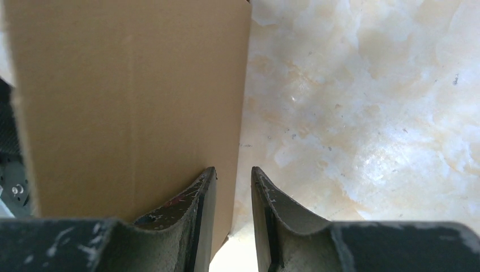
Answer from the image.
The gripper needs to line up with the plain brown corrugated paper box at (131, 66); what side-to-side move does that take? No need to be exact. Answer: Left: 33 millimetres.
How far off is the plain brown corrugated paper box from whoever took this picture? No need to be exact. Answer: 83 millimetres.
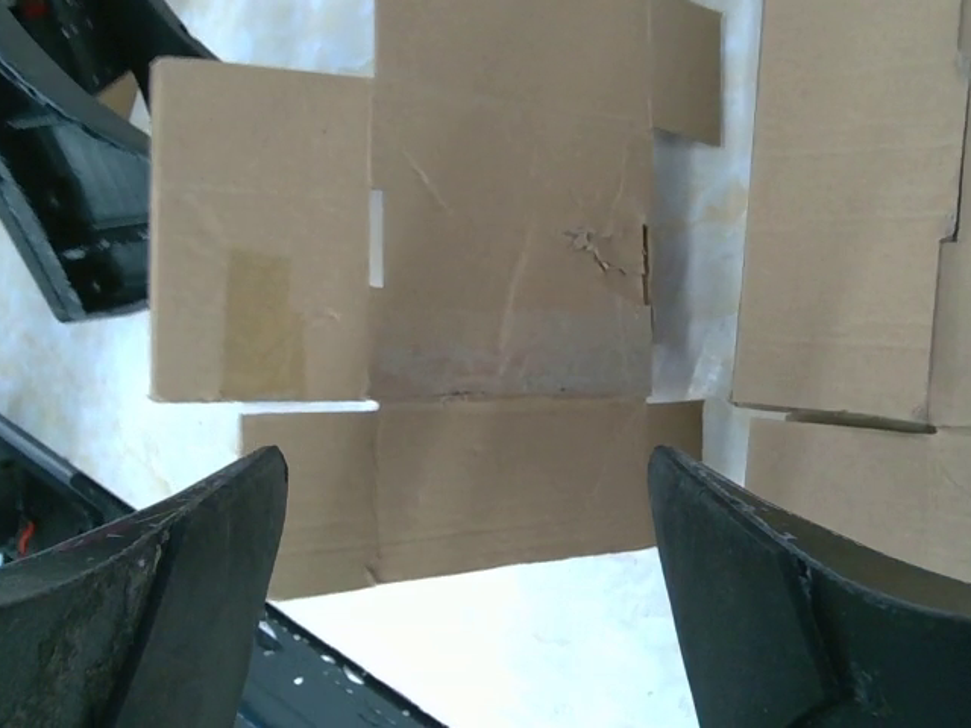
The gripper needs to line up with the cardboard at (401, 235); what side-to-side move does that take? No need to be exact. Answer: Left: 21 millimetres.
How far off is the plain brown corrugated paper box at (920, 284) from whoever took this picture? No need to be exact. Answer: 208 millimetres.
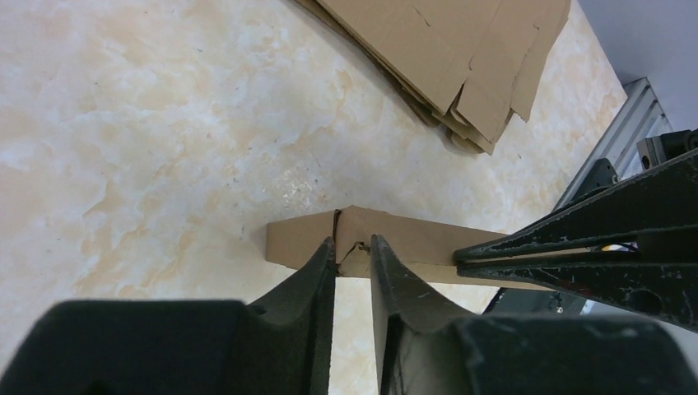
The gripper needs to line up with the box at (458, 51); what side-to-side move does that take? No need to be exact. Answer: Right: 104 millimetres.
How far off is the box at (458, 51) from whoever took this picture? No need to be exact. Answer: 357 millimetres.
